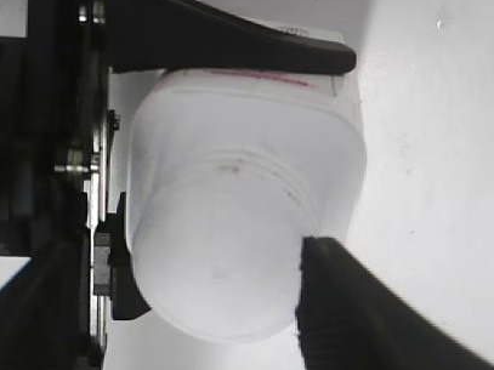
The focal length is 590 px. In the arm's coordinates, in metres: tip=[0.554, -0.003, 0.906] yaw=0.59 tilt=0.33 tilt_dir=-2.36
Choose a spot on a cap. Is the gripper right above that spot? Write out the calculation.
Cap: pixel (223, 267)
Spot straight below the gripper: (193, 277)
Gap right in the image ≈ 0.007 m
Gap up in the image ≈ 0.004 m
Image right, in the arm's axes = (cos(yaw), sin(yaw)) = (cos(0.59), sin(0.59)) = (0.831, 0.556)
Image up, in the arm's axes = (-sin(yaw), cos(yaw)) = (-0.556, 0.831)
Move = gap right · image right + gap up · image up = 0.007 · (0.831, 0.556) + 0.004 · (-0.556, 0.831) = (0.004, 0.007) m
New position = tip + move = (0.554, -0.003) + (0.004, 0.007) = (0.558, 0.004) m
Length of the move = √(0.004² + 0.007²) = 0.008 m
Lined up (within 0.02 m)? 0.008 < 0.02, so yes
